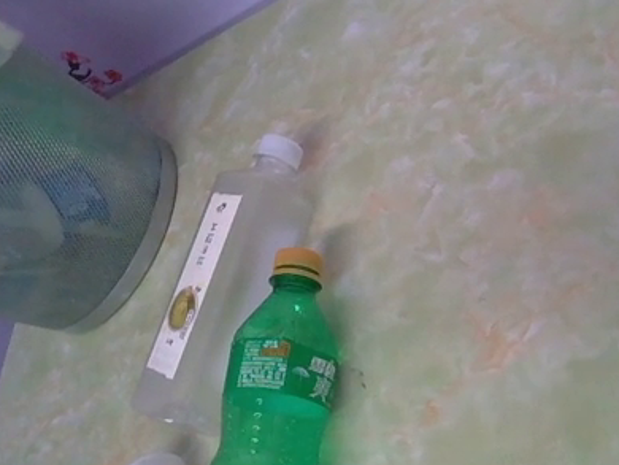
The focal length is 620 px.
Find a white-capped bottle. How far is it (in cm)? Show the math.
Position in the image: (256, 215)
Endpoints: (179, 423), (287, 138)
Size in pixels = sqrt((287 - 179)^2 + (423 - 138)^2) = 305 px
Physical size: about 20.1 cm
Distance from the camera = focal length * physical size / size in pixels = 620 * 20.1 / 305 = 40.9 cm
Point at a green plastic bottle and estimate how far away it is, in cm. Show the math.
Position in the image: (284, 357)
Endpoints: (226, 379), (332, 396)
Size in pixels = sqrt((332 - 226)^2 + (396 - 379)^2) = 107 px
Physical size: about 5.9 cm
Distance from the camera = focal length * physical size / size in pixels = 620 * 5.9 / 107 = 34.2 cm
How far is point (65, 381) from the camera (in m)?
0.569
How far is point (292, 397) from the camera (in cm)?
33.2
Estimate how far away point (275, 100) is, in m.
0.514
